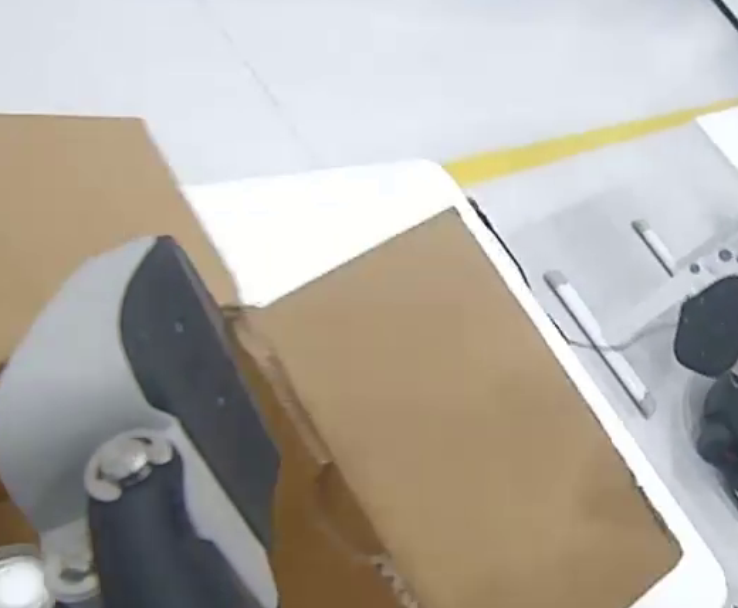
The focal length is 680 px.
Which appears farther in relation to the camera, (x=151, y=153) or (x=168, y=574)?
(x=151, y=153)

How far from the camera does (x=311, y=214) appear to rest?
0.656m

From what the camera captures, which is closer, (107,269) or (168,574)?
(168,574)

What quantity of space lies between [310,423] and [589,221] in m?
2.132

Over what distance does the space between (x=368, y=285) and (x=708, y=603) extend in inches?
21.53

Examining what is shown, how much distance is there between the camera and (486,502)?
32.3cm

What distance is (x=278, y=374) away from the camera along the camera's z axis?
35.2 centimetres

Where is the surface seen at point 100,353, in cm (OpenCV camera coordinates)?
(-3.4, 0.6, 9.7)

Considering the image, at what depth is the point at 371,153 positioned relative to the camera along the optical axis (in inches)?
73.04

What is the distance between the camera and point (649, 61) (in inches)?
146.35

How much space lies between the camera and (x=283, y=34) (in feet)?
6.235

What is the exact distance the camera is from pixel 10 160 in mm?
328

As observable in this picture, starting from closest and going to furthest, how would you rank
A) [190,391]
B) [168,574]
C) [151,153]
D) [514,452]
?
[168,574] < [190,391] < [514,452] < [151,153]

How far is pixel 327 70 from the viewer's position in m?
1.933

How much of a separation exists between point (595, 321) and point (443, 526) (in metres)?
1.785

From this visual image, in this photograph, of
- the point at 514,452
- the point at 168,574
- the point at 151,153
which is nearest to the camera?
the point at 168,574

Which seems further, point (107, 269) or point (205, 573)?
point (107, 269)

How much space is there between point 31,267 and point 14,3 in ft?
4.561

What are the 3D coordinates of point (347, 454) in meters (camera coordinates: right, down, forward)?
(-0.010, 0.073, 0.342)

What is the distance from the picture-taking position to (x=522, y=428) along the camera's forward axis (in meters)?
0.323

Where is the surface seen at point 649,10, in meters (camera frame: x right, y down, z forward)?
(1.919, -2.061, 4.328)

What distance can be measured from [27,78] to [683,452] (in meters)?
1.829

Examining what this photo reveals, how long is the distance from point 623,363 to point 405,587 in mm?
1765
